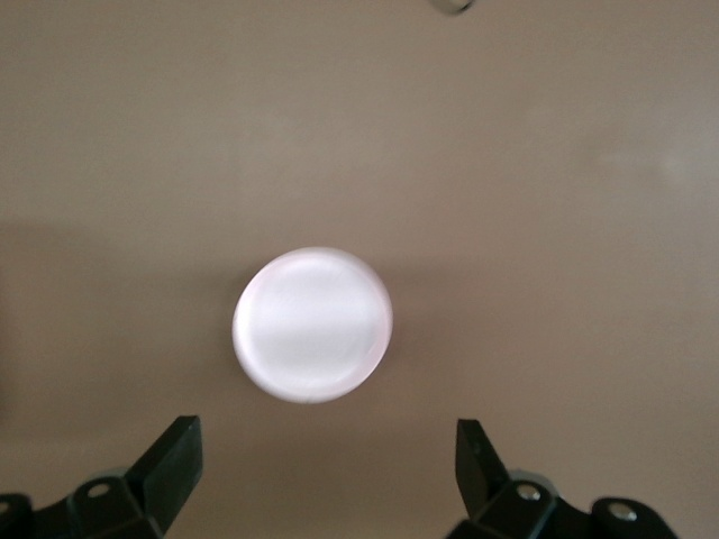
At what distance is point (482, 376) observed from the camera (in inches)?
22.78

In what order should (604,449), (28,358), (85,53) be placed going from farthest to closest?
(604,449) → (28,358) → (85,53)

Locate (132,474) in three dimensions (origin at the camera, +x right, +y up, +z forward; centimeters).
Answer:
(-6.1, -5.4, 11.4)

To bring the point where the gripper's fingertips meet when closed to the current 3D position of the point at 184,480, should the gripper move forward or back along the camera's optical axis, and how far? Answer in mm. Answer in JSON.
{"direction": "back", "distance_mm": 29}

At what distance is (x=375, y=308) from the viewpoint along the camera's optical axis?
53.9cm

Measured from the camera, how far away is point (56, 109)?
46.6cm

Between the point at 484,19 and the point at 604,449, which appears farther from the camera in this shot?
the point at 604,449

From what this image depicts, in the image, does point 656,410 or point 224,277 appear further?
point 656,410

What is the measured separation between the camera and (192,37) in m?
0.47

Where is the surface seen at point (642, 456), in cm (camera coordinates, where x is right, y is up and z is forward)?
(41.0, -27.1, 63.0)

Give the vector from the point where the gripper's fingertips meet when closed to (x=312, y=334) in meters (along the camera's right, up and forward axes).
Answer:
(-0.050, -0.018, 0.373)

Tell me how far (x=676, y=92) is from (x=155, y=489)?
0.70 metres

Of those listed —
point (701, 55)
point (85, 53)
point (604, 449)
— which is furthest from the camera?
point (604, 449)

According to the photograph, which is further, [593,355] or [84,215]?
[593,355]

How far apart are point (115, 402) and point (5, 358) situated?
0.13 m

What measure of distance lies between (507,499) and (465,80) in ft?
1.68

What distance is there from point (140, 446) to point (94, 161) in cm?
34.4

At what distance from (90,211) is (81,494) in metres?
0.46

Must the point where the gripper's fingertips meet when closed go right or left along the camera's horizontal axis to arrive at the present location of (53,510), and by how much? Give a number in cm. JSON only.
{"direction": "left", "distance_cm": 6.6}

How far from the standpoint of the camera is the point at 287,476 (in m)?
0.56

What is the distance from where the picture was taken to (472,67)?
0.52 m

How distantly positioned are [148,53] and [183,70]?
3.9 cm

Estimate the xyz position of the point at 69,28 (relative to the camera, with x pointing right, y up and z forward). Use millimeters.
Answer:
(-311, 258, 457)

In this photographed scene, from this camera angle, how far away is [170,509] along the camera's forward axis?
124 millimetres

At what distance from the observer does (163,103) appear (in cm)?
47.9

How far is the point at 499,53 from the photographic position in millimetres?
520

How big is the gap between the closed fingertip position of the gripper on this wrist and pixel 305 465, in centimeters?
44.9
